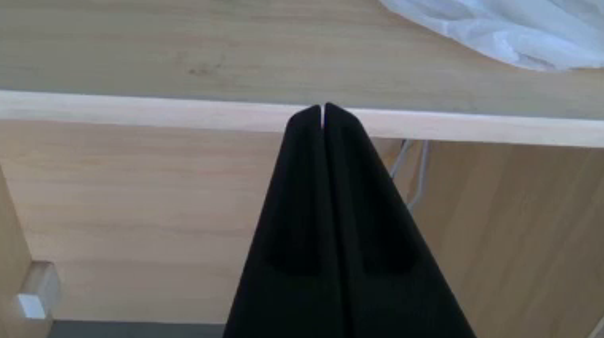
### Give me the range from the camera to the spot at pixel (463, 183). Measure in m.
Somewhere near 0.704 metres.

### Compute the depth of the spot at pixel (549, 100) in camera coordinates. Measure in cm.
Looks like 31.7 centimetres.

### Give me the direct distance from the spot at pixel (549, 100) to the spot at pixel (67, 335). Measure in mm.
approx 1113 millimetres

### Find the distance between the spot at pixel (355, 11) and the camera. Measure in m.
Somewhere near 0.383 metres.

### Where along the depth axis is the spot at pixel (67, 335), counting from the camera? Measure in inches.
It's about 43.9 inches away.

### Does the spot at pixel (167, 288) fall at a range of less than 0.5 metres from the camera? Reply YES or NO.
NO

